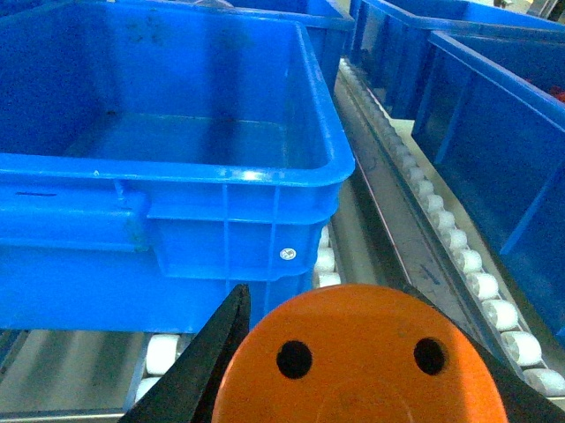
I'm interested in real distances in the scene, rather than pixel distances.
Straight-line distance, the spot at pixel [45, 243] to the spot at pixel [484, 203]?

Approximately 43.2 cm.

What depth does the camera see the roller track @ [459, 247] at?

Close to 41.5 cm.

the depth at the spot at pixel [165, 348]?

Roughly 27.3 cm.

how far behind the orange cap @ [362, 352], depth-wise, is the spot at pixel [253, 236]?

About 13.5 cm.

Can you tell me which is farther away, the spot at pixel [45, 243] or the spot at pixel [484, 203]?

Farther: the spot at pixel [484, 203]

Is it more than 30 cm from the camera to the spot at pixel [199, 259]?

no

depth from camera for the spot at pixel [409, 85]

About 60.7 cm from the camera.

